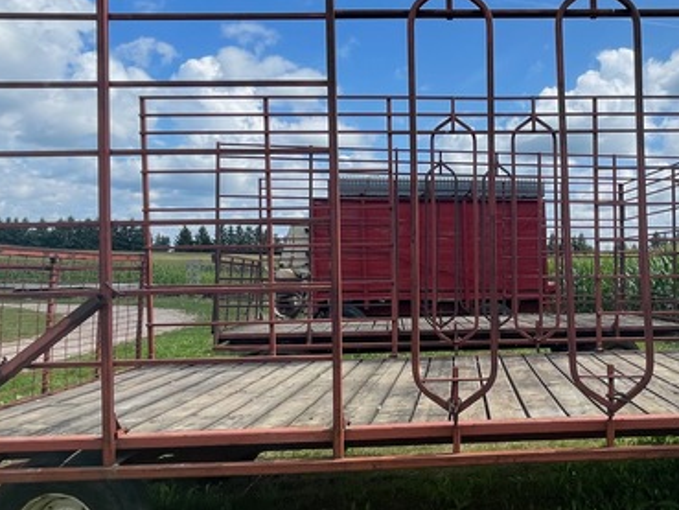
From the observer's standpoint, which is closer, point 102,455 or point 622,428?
point 622,428

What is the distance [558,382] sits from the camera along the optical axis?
3990 mm

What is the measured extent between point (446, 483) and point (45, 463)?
7.65 ft

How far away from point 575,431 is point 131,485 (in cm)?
220

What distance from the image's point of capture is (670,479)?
3825 millimetres

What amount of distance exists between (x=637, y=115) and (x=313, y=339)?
4.63 metres

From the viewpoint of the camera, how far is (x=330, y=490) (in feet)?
15.0

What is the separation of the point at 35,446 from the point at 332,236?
1.71 metres

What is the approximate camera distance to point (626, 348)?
5897mm

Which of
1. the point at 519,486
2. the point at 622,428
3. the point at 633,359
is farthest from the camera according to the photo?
the point at 633,359

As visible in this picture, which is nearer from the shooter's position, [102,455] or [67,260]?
[102,455]

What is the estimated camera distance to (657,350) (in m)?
6.20

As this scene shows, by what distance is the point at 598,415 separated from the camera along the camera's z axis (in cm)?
300

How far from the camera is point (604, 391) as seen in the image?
12.0 feet

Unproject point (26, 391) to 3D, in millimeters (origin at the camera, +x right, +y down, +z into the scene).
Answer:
(-3666, 1689, 9030)

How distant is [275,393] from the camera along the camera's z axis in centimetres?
438

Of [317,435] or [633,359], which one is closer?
[317,435]

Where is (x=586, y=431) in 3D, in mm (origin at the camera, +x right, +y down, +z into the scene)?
(1199, 863, 2999)

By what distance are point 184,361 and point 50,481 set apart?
786 millimetres

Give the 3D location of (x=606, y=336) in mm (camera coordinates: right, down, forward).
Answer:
(2419, 739, 5575)

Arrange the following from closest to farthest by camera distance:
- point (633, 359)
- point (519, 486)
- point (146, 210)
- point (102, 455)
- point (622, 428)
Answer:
point (622, 428)
point (102, 455)
point (519, 486)
point (633, 359)
point (146, 210)

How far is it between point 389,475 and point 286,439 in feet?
6.09

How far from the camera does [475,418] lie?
3.16 meters
